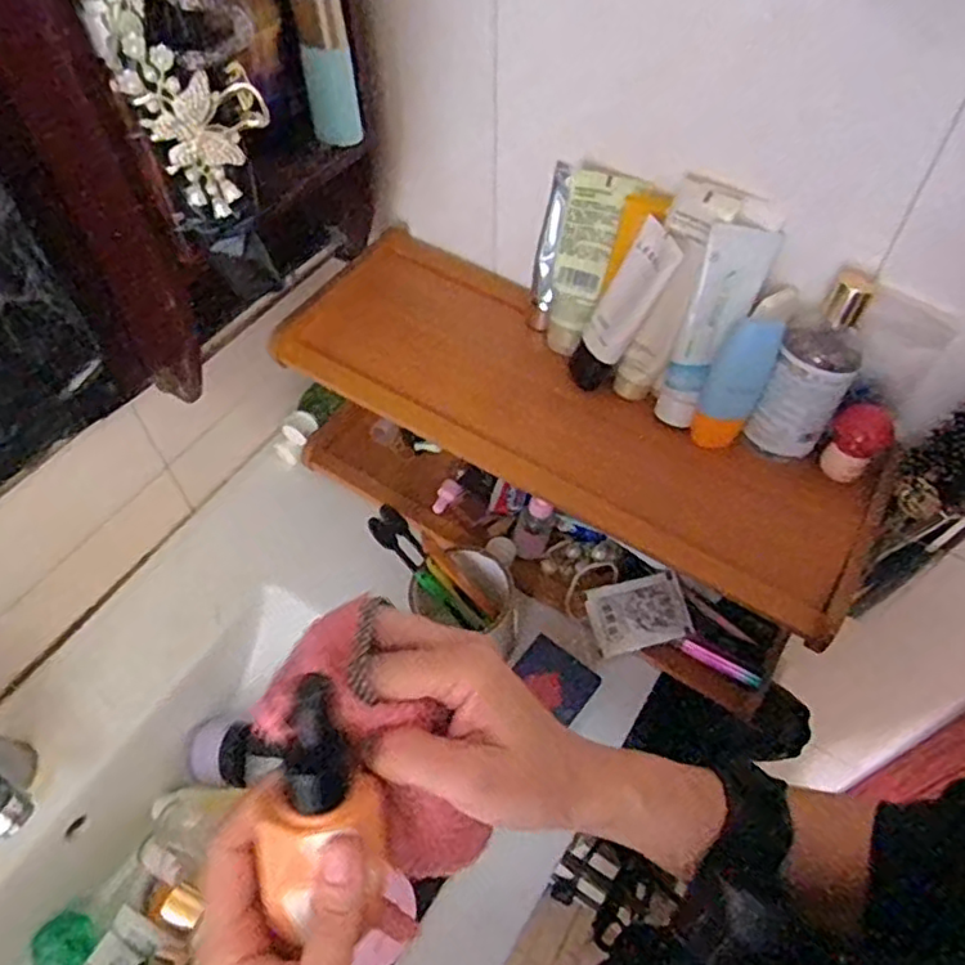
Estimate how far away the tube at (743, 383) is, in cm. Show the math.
Endpoints: (767, 319), (702, 448)
Actual span ≈ 10.5 cm
Apparent span = √((767 - 702)² + (448 - 319)²) = 144 px
Focal length ≈ 740 px
Distance from the camera = focal length · actual span / apparent span = 740 · 10.5 / 144 = 54.0 cm
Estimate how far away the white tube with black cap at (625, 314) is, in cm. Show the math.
Endpoints: (668, 231), (578, 386)
Actual span ≈ 13.9 cm
Apparent span = √((668 - 578)² + (386 - 231)²) = 179 px
Distance from the camera = focal length · actual span / apparent span = 740 · 13.9 / 179 = 57.5 cm
